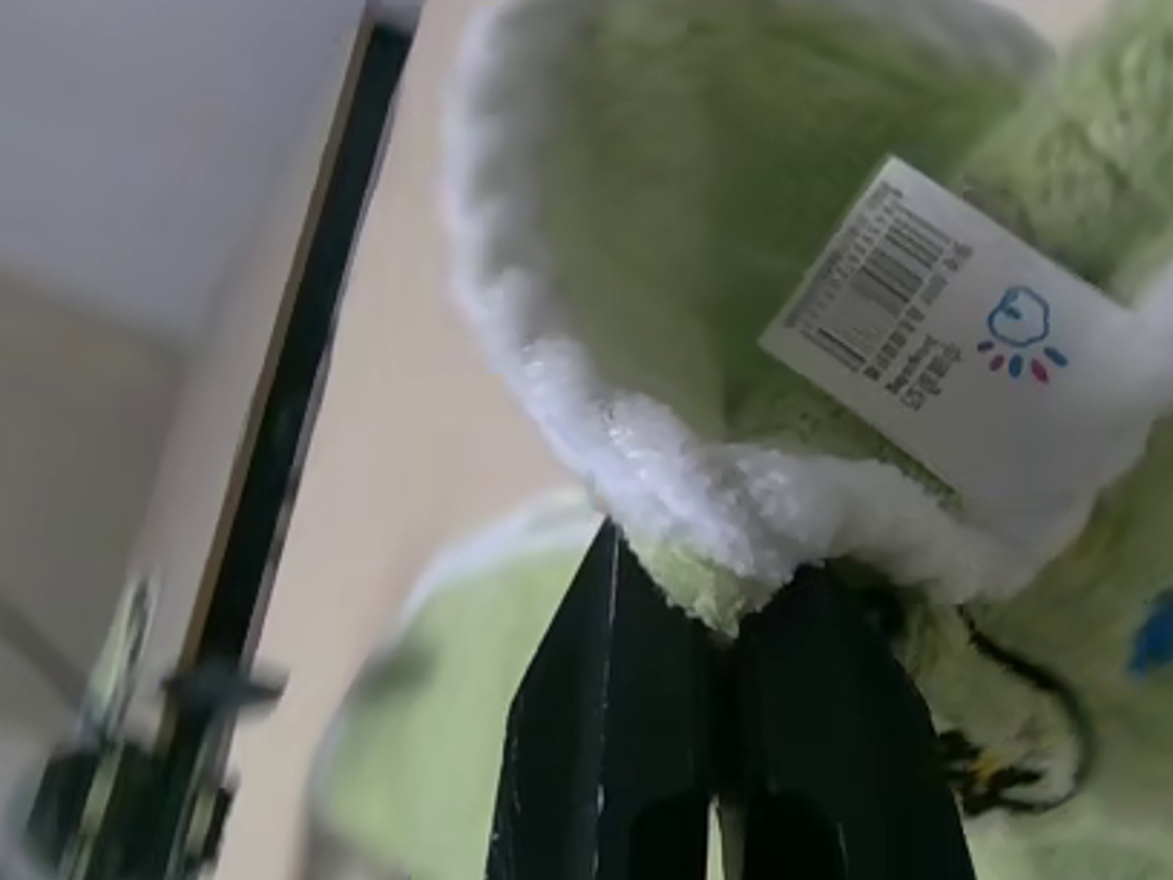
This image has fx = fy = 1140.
Q: How much length does the small white label have? Reply in plain English.
A: I'd guess 3.7cm.
Q: Grasp planning: width of the small white label? Reply in plain English.
A: I'd estimate 2.4cm.
Q: Report the depth value at the small white label. Reply in plain English.
A: It's about 12.0cm away.
